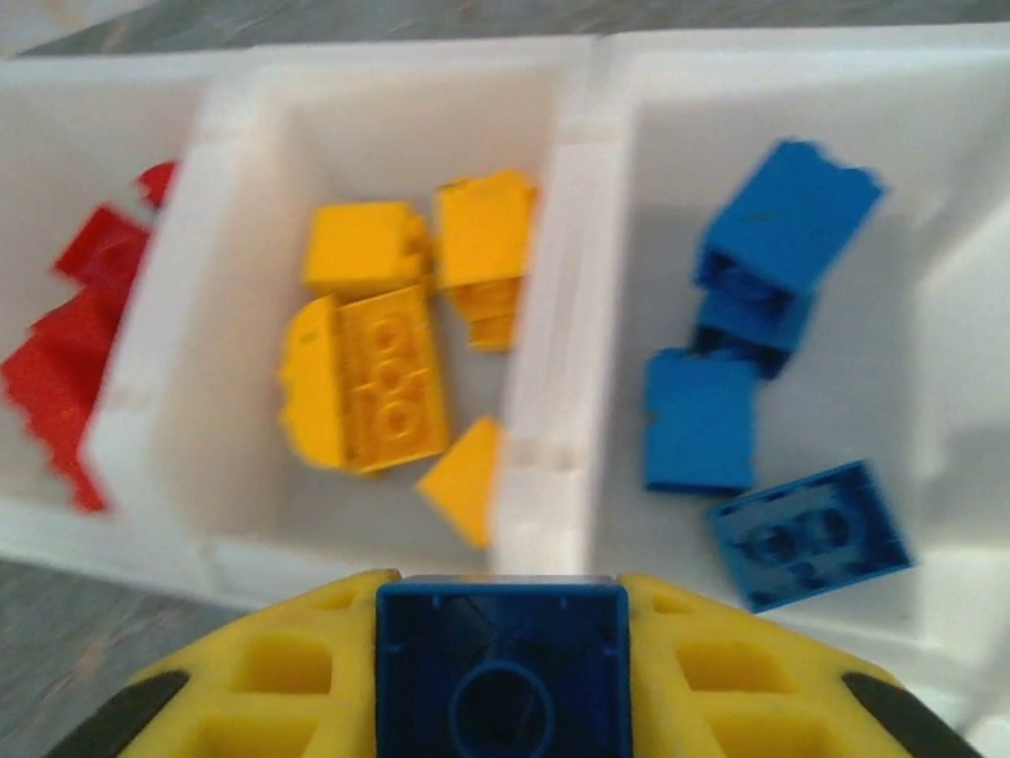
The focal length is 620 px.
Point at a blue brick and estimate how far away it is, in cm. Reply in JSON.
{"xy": [699, 398], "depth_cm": 18.5}
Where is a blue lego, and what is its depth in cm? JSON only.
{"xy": [815, 536], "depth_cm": 17.7}
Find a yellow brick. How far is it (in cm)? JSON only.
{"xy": [370, 248], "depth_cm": 22.5}
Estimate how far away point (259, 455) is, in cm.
21.8
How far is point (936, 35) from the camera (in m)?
0.157
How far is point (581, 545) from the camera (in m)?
0.145
